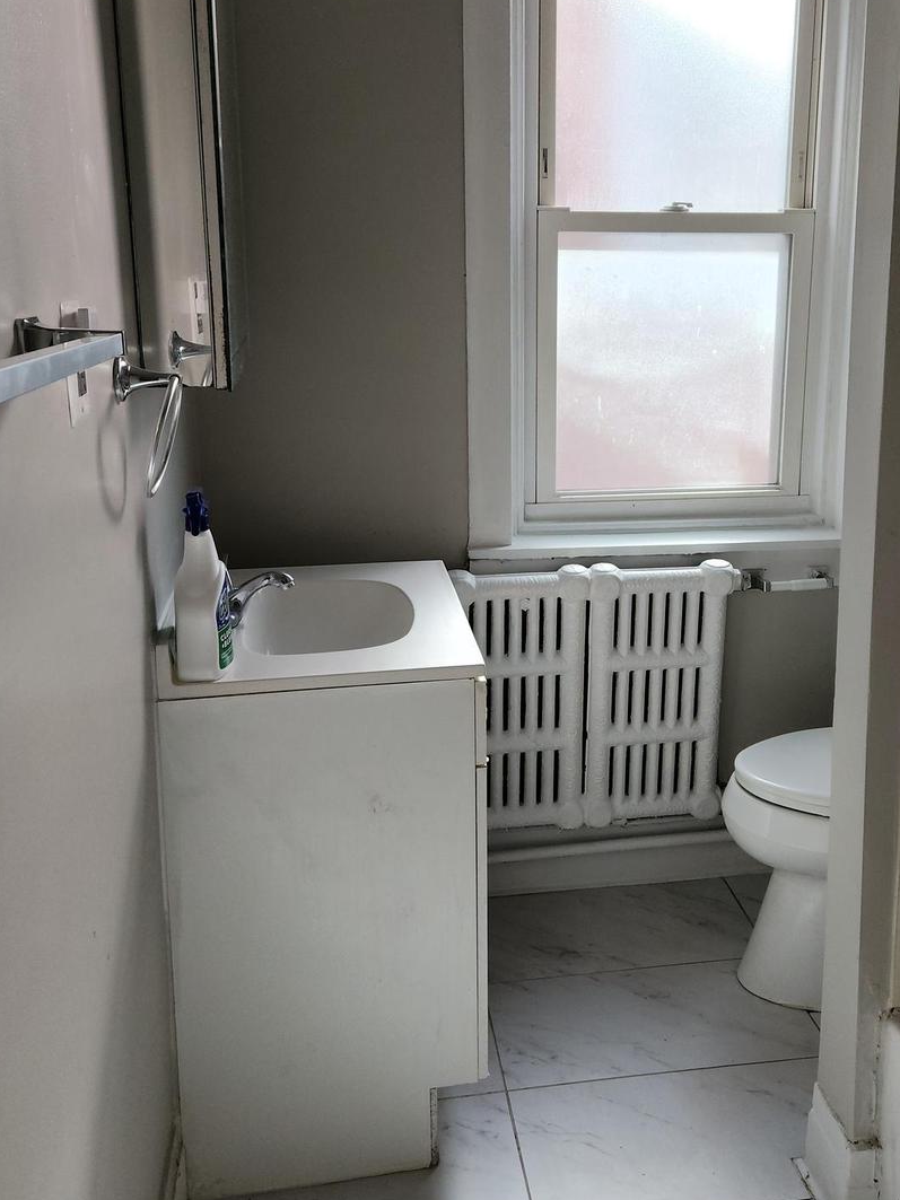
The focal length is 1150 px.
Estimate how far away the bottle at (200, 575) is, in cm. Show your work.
Edge pixels: (201, 493), (200, 683)
Real size ≈ 26.9 cm
Apparent size = sqrt((201 - 200)^2 + (683 - 493)^2) = 190 px
Distance = focal length * real size / apparent size = 1150 * 26.9 / 190 = 162.8 cm
